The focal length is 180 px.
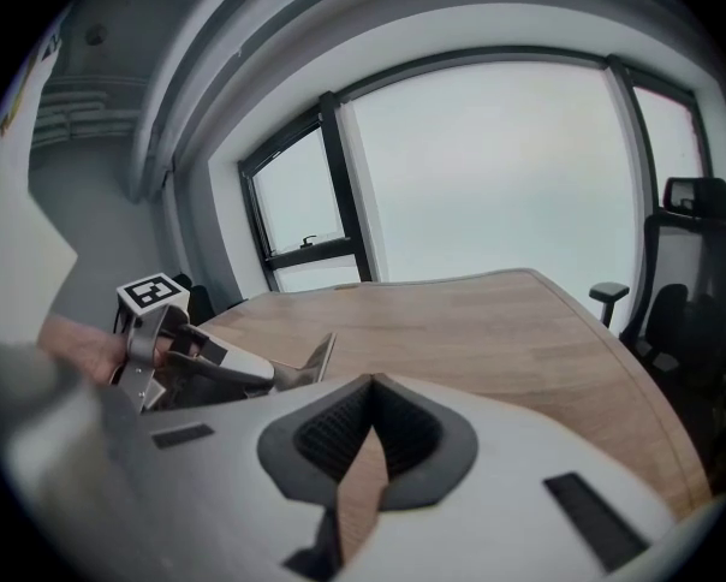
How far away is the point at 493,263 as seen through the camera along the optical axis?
782 mm

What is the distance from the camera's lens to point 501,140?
0.541 metres

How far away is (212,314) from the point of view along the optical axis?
116.2 cm

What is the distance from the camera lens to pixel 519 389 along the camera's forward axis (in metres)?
0.160

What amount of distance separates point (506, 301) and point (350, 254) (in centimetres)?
84.9

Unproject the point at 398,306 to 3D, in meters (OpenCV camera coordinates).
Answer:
(0.092, 0.040, 0.466)

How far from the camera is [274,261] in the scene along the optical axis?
1365 mm

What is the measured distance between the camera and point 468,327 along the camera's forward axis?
0.304m

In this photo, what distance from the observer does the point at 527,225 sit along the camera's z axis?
25.22 inches

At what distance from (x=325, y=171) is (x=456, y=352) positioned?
1146 mm

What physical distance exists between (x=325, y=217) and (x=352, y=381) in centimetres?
114.9

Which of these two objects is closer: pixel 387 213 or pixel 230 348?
pixel 230 348

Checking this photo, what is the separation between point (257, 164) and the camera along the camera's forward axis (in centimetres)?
107.5

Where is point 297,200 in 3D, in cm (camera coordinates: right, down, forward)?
(-45.2, -61.8, 112.4)

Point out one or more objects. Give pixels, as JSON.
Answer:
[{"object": "black office chair", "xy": [690, 256]}]

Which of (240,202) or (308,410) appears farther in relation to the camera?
(240,202)

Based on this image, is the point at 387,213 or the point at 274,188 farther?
the point at 274,188

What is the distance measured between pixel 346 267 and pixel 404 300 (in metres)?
0.685
